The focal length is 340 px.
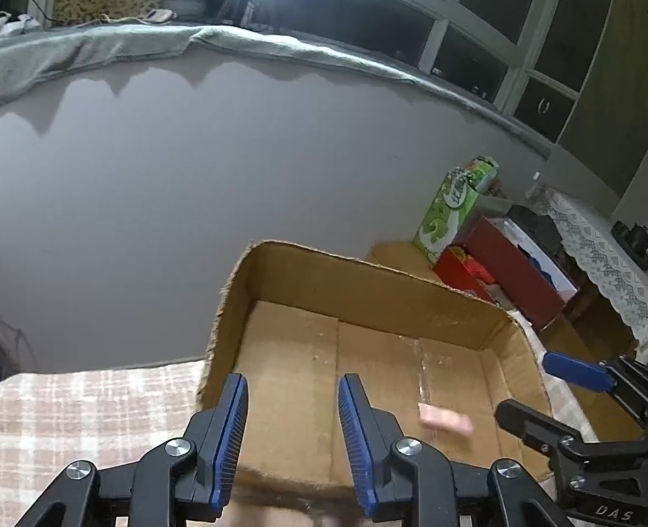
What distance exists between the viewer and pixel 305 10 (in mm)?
1033

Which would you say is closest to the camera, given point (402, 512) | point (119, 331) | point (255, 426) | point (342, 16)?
point (402, 512)

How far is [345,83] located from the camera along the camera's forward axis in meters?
0.550

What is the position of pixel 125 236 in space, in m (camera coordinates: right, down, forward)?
(-0.363, -0.058, 0.545)

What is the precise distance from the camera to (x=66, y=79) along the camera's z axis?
32.9 cm

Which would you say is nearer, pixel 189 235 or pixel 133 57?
pixel 133 57

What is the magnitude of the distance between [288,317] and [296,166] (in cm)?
41.5

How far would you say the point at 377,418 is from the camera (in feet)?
0.291

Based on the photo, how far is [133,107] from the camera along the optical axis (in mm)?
416

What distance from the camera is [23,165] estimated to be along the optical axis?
1.191 ft

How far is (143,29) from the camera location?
1.139ft

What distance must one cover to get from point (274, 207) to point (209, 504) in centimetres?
63.5

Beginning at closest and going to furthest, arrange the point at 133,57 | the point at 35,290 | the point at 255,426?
the point at 255,426, the point at 133,57, the point at 35,290

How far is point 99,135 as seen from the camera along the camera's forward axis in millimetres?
412

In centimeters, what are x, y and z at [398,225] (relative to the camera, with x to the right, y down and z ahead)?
(19.7, -10.1, 88.1)

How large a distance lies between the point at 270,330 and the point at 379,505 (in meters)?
0.211

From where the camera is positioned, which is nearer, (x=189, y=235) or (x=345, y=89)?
(x=345, y=89)

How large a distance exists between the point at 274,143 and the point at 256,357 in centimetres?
43.7

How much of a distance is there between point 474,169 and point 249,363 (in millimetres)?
777

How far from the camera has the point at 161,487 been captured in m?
0.054

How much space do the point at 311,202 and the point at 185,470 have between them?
66.0cm

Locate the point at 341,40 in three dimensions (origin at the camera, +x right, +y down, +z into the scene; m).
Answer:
(0.091, -0.924, 1.180)
